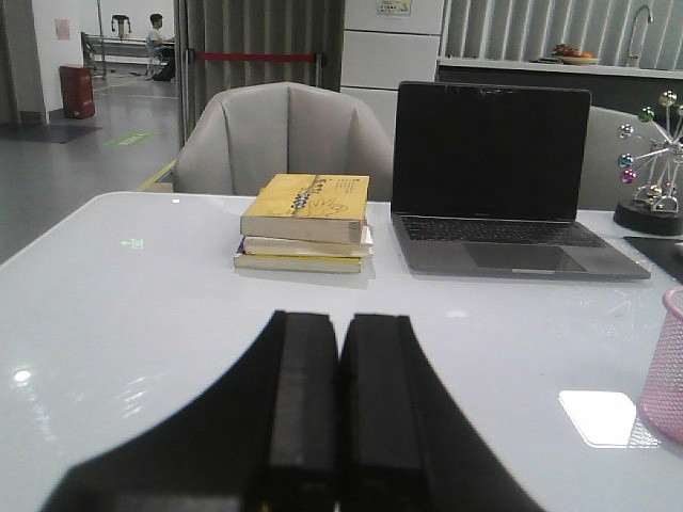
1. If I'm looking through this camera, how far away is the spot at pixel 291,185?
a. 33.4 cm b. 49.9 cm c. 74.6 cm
c
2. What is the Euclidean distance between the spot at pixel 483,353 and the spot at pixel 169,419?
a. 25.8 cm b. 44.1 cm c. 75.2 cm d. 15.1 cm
b
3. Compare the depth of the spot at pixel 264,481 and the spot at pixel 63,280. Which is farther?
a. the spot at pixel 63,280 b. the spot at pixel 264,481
a
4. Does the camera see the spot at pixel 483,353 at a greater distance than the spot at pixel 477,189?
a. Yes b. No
b
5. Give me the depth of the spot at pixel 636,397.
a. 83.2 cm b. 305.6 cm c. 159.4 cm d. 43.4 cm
d
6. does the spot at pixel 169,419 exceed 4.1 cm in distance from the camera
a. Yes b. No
a
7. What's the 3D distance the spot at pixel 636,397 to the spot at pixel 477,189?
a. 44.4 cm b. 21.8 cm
a
